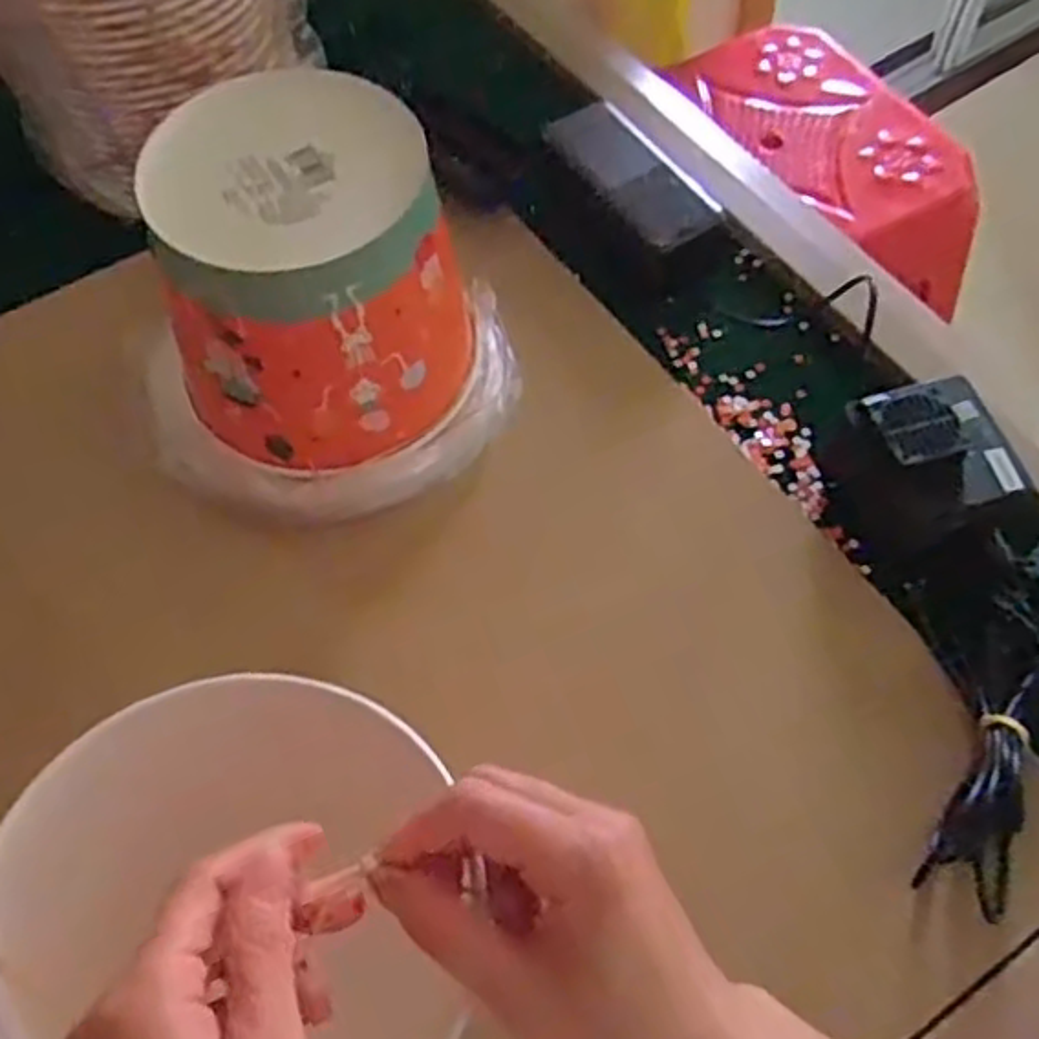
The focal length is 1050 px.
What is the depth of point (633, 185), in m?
0.63
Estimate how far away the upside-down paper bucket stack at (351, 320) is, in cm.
53.2
